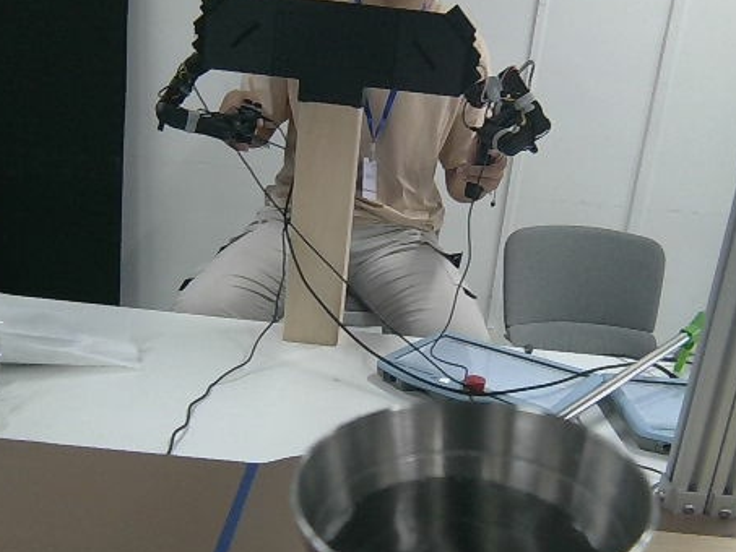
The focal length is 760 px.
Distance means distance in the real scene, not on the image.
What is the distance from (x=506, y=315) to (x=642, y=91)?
1043mm

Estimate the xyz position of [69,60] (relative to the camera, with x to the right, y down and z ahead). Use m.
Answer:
(-0.890, -0.641, 2.309)

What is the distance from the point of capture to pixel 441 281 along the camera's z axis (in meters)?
1.52

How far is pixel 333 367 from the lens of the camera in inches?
46.68

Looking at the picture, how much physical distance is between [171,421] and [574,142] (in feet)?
6.28

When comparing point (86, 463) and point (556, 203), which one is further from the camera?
point (556, 203)

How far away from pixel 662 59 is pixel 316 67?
5.475ft

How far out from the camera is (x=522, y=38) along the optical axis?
7.946 feet

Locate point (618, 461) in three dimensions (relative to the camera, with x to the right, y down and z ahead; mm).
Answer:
(96, 72, 286)

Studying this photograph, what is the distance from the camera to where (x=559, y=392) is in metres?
1.08

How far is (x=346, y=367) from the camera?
1.19m

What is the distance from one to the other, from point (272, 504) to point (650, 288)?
5.215 ft

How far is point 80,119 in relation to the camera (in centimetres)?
235.1

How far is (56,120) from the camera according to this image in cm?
235.0

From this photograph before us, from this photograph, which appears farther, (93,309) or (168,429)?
(93,309)

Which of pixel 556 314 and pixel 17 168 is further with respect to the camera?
pixel 17 168

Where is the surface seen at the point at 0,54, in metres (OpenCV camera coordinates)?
(-1.087, -0.656, 2.300)

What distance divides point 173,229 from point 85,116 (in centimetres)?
44.1

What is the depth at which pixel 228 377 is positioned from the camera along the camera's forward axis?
1.11 m

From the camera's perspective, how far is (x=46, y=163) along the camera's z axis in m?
2.38

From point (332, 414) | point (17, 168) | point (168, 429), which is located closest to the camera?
point (168, 429)

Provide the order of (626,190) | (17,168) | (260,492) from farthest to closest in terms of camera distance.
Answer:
(626,190), (17,168), (260,492)

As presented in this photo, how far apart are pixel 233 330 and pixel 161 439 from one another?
0.41m
